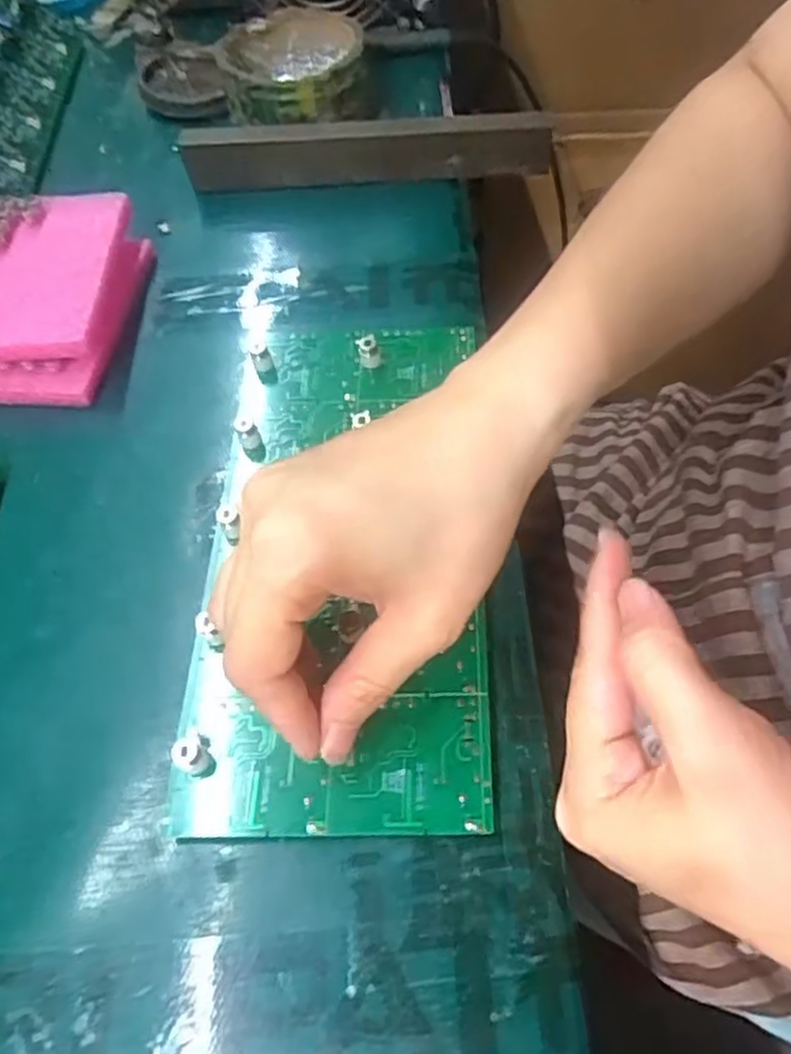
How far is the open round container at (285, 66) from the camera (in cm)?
44.5
